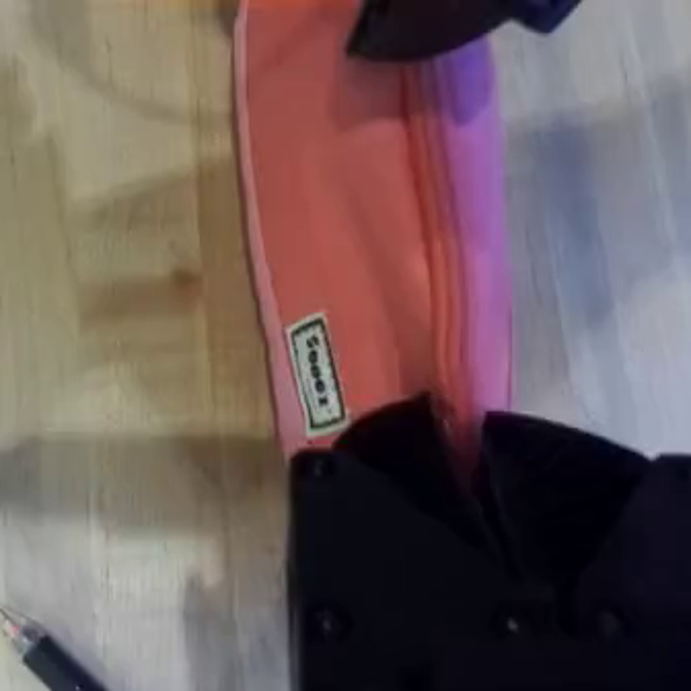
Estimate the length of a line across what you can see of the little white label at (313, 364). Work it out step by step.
Real size ~ 3.5 cm
Opposite edges: (304, 319), (328, 431)
Apparent size = sqrt((328 - 304)**2 + (431 - 319)**2) = 115 px
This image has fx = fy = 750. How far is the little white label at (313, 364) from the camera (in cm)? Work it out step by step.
Depth = focal length * real size / apparent size = 750 * 3.5 / 115 = 22.8 cm
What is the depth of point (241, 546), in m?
0.263
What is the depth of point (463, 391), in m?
0.195
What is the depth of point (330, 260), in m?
0.224
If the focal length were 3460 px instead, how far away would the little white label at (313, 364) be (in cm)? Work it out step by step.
Depth = focal length * real size / apparent size = 3460 * 3.5 / 115 = 105.3 cm
